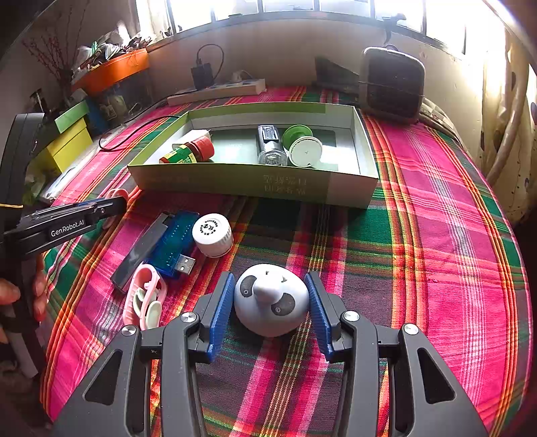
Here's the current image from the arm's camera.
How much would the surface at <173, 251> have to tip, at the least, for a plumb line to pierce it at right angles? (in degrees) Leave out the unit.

2

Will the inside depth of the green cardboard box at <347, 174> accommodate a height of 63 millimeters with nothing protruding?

No

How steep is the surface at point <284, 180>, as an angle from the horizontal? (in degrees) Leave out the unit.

88

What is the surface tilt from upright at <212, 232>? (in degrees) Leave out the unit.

89

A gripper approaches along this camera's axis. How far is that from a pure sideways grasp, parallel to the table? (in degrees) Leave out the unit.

49

